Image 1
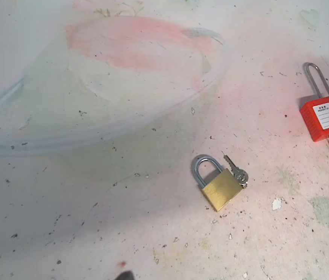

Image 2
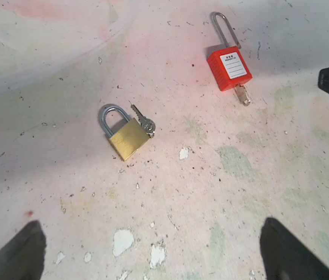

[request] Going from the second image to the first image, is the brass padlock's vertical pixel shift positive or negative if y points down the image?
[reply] Positive
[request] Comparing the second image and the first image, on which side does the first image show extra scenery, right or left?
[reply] Left
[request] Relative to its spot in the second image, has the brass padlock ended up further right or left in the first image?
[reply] Right
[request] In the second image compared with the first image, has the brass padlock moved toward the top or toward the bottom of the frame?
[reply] Toward the top
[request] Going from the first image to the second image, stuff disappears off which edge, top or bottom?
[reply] Top
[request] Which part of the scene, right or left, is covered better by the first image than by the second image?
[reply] Left
